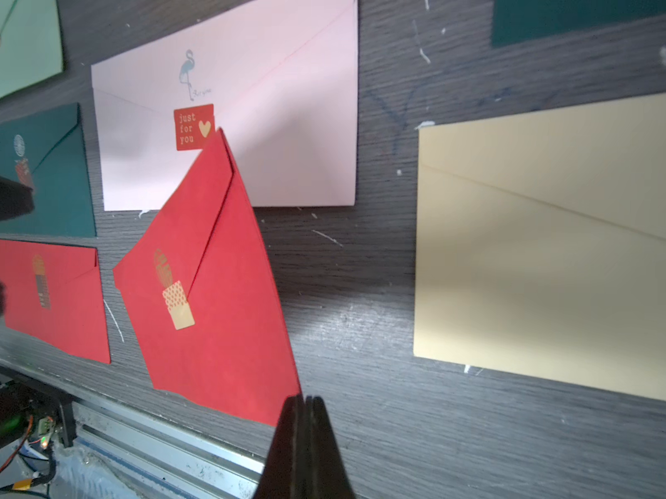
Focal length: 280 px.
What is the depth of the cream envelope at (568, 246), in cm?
11.2
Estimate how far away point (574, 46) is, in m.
0.11
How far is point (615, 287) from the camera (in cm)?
11.4
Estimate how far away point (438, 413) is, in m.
0.15
